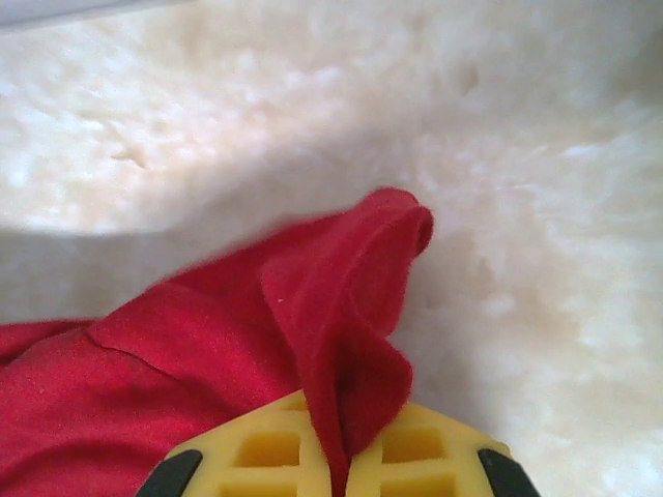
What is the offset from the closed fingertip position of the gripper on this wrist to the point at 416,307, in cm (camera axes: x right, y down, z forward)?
(4.7, -0.5, 13.5)

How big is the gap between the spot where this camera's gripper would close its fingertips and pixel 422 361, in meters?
0.14

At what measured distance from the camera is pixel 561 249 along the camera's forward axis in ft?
0.70

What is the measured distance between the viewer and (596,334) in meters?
0.21

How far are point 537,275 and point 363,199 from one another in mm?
103

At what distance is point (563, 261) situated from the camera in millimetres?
213

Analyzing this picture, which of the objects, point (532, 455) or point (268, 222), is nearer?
point (532, 455)

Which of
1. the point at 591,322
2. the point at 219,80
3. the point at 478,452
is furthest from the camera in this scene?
the point at 219,80

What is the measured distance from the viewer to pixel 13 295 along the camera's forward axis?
0.962ft

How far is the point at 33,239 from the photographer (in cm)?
29.4

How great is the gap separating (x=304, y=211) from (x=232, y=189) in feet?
0.17

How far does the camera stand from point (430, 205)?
0.23 metres

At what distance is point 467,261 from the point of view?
224mm

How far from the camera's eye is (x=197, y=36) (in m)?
0.28

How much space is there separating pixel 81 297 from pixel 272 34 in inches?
8.68

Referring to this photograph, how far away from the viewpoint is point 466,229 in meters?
0.23

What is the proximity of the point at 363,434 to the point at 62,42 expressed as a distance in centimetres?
36.7

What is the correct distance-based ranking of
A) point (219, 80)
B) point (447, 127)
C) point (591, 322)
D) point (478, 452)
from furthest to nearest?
point (219, 80), point (447, 127), point (591, 322), point (478, 452)

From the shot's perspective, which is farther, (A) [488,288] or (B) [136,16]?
(B) [136,16]

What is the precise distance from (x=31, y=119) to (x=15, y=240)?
0.09 m

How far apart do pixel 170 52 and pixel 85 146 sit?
0.299 feet

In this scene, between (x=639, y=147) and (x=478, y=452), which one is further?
(x=639, y=147)

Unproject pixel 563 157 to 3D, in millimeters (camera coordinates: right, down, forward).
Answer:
(125, -51, 218)

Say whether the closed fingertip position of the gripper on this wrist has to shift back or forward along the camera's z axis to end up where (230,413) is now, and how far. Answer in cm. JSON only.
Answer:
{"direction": "forward", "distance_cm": 12.2}

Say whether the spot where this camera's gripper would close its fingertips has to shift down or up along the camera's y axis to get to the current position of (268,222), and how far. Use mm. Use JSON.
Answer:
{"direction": "up", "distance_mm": 54}

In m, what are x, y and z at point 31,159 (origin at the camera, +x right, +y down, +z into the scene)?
(-0.224, -0.070, 0.301)

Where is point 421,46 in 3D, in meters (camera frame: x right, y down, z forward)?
(0.053, -0.123, 0.241)
